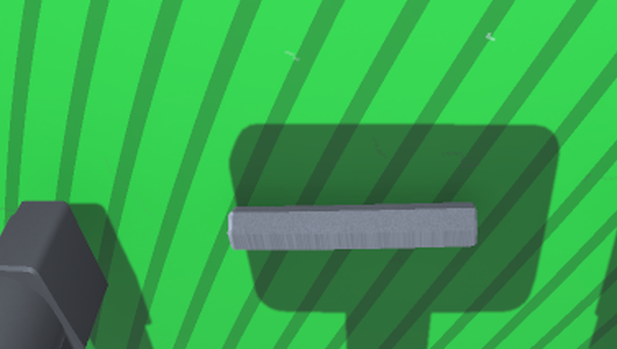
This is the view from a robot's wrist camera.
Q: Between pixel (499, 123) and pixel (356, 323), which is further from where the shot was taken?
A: pixel (356, 323)
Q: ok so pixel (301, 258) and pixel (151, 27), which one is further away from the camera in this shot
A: pixel (301, 258)
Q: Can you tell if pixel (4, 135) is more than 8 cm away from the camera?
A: yes
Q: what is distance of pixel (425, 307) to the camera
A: roughly 12.5 cm
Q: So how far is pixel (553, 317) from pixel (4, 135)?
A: roughly 10.7 cm
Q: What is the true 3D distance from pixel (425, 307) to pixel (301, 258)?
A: roughly 2.7 cm
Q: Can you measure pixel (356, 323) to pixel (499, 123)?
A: roughly 5.4 cm
